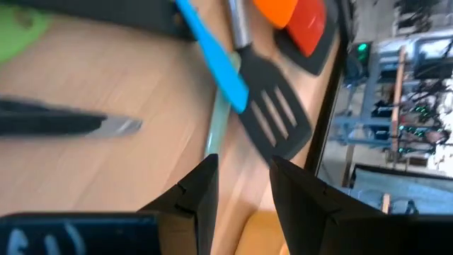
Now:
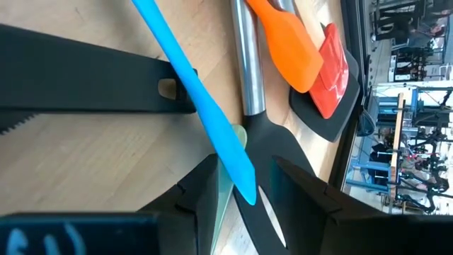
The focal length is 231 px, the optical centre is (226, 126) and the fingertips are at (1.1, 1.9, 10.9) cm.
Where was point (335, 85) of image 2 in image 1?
[313, 23]
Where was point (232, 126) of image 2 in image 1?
[227, 55]
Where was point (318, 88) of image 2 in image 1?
[296, 25]
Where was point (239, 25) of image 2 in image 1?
out of view
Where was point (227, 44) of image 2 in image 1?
out of view
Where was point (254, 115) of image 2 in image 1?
[243, 48]
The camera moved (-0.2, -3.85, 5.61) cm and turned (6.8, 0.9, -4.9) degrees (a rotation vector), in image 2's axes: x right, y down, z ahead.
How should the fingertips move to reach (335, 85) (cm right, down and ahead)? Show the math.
Same point in image 1: (313, 23)
Lens distortion: small
Without the rotation = (313, 23) rotated by (-6.8, -0.9, 4.9) degrees = (312, 62)
Shift in x = 312 - 335 = -23 px
Pixels from centre = 312 - 226 = 86 px
Depth = (focal length · move right - pixels from centre · move ahead) / shift = (231 · (-0.2) - 86 · 5.61) / (-23) = (-46.2 - 482.46) / (-23) = -528.66 / (-23) = 23.0 cm
Right of the camera ≈ 11.0 cm
Down from the camera ≈ -4.2 cm
Offset = (right, down, depth) - fingertips = (11.0, -4.2, 23.0) - (1.1, 1.9, 10.9) = (9.9, -6.1, 12.1) cm
Between the fingers? no
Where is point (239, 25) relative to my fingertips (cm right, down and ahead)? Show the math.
Same point in image 1: out of view, so can't triangulate
Depth by eye ≈ 14.2 cm
Right of the camera = (x - centre x) · depth / focal length = (239 - 226) · 14.2 / 231 = 0.8 cm
Down from the camera = (y - centre y) · depth / focal length = (25 - 126) · 14.2 / 231 = -6.2 cm
Offset = (right, down, depth) - fingertips = (0.8, -6.2, 14.2) - (1.1, 1.9, 10.9) = (-0.3, -8.1, 3.3) cm
Between the fingers? no
